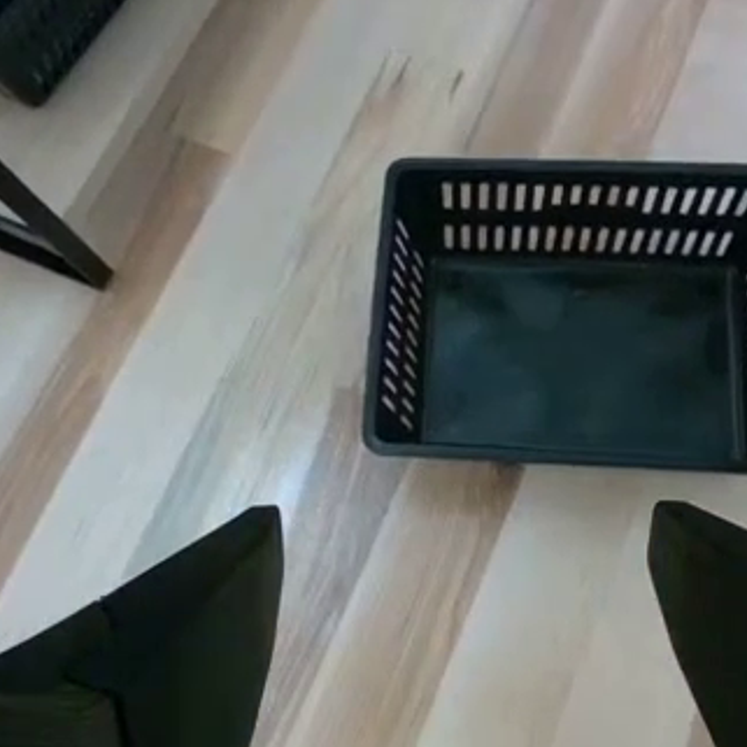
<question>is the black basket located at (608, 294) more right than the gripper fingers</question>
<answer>Yes.</answer>
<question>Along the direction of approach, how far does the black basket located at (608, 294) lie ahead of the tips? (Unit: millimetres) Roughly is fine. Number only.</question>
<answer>219</answer>
